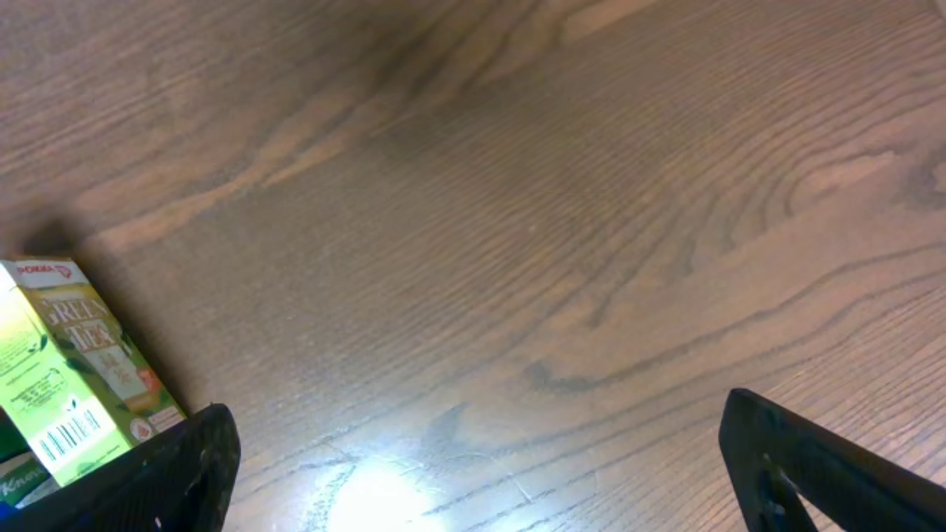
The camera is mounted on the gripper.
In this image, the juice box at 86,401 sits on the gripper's left.
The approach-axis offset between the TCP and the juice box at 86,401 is 4.4 in.
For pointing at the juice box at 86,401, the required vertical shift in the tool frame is down.
